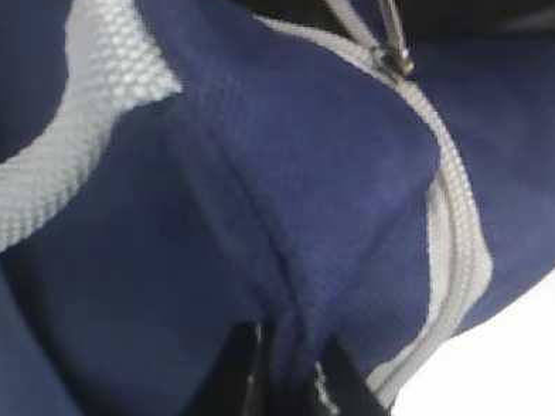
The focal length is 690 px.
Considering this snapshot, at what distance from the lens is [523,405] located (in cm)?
37.7

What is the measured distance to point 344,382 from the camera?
3.74 inches

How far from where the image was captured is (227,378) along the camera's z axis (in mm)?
96

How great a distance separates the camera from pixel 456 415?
0.35 meters

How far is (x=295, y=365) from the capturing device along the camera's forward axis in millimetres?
101

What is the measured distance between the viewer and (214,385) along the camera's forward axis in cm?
9.4
